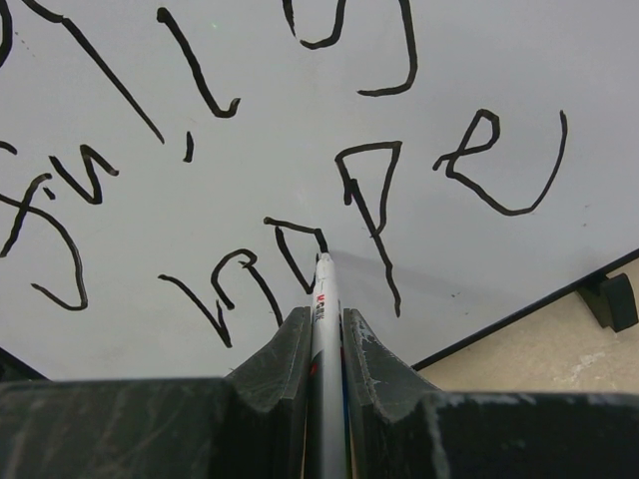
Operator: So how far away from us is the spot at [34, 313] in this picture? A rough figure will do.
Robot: 19 centimeters.
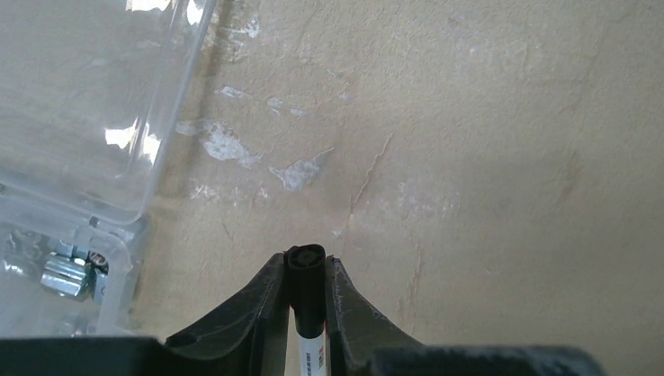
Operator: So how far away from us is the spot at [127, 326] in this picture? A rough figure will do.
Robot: 21 centimeters.
